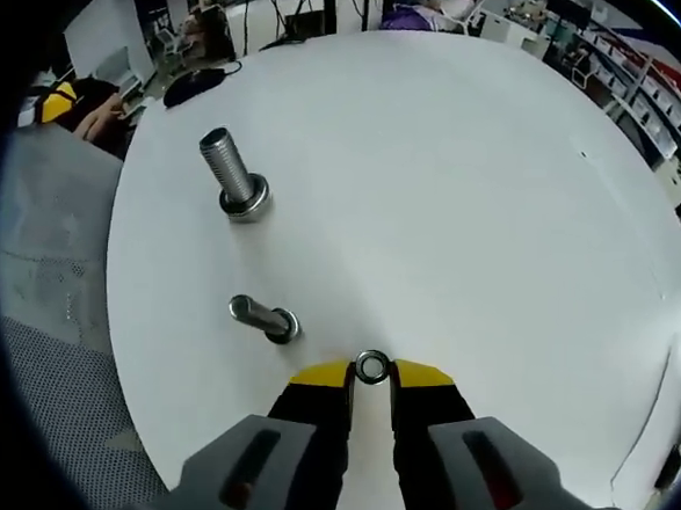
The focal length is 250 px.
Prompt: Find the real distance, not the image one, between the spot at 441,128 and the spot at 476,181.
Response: 7.1 centimetres.

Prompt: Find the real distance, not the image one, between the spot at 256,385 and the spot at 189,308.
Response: 6.8 centimetres.

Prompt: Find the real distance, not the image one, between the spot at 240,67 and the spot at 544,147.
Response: 47.4 centimetres.

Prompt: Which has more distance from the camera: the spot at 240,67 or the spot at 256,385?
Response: The spot at 240,67.

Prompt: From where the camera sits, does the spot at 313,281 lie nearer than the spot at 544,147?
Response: Yes.

